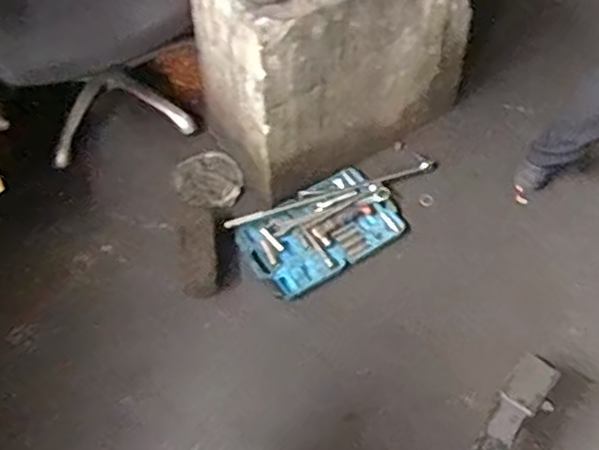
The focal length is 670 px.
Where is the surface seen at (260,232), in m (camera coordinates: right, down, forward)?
(-0.103, 0.019, 1.798)

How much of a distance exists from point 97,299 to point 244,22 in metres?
0.826

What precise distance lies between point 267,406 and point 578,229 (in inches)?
37.60

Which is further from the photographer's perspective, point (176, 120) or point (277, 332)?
point (176, 120)

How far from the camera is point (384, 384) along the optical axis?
1.587 m

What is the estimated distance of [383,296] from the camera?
1691 mm

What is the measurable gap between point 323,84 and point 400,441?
2.816 ft

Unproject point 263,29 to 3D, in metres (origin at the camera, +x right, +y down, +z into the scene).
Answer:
(-0.073, -0.408, 1.422)

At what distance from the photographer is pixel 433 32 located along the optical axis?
1.747 m

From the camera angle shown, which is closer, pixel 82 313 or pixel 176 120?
pixel 82 313

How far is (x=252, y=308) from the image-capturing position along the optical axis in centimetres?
175.4

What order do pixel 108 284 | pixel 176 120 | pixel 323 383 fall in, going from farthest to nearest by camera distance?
pixel 176 120, pixel 108 284, pixel 323 383

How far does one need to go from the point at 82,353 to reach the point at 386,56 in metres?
1.065

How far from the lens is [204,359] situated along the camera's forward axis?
170.9 centimetres

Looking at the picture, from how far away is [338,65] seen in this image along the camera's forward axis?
5.292 ft

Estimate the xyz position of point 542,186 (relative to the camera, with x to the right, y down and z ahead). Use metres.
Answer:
(0.680, -0.107, 1.838)

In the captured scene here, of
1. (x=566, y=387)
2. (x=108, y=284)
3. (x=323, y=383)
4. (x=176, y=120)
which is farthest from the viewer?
(x=176, y=120)

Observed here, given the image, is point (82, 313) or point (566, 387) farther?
point (82, 313)

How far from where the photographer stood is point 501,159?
198.9 centimetres

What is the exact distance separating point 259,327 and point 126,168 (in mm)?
713

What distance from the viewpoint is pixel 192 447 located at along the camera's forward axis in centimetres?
153.8

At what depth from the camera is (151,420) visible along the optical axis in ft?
5.163
